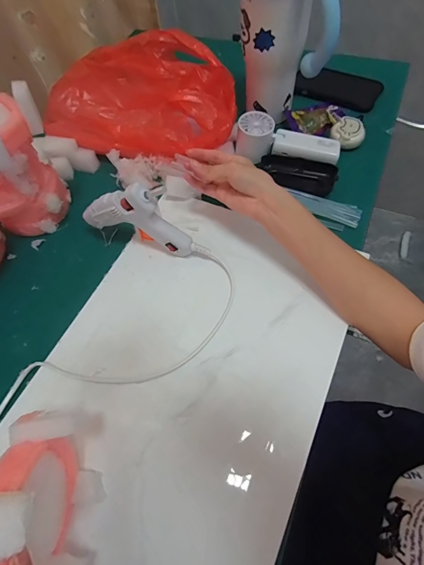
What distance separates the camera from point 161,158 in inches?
19.29

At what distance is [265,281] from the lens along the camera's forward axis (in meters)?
0.391

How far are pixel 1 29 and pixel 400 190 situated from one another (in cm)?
133.1

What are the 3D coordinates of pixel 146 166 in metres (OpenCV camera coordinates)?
(-0.100, -0.177, 0.490)

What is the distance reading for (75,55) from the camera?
0.668 metres

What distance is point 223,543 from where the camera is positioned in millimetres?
280

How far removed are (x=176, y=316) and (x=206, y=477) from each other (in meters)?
0.171

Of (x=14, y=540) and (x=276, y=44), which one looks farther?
(x=276, y=44)

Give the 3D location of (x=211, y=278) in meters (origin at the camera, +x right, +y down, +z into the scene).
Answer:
(-0.001, -0.005, 0.405)

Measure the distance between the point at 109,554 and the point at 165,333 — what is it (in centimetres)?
20.6

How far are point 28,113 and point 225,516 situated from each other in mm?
465

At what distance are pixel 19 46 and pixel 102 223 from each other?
1.634ft

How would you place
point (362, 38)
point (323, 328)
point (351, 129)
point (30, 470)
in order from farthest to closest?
1. point (362, 38)
2. point (351, 129)
3. point (323, 328)
4. point (30, 470)

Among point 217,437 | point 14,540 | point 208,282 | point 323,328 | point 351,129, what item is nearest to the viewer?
point 14,540

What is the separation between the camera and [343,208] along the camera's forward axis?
0.439 m

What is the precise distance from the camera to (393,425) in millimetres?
493

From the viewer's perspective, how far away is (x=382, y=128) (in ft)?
1.673

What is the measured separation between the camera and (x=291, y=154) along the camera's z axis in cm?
47.2

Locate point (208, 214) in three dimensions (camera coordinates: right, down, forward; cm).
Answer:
(-0.5, -9.6, 45.4)

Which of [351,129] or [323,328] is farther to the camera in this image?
[351,129]

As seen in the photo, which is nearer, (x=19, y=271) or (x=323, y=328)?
(x=323, y=328)

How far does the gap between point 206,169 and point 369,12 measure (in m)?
0.875

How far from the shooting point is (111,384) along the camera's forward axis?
350 mm
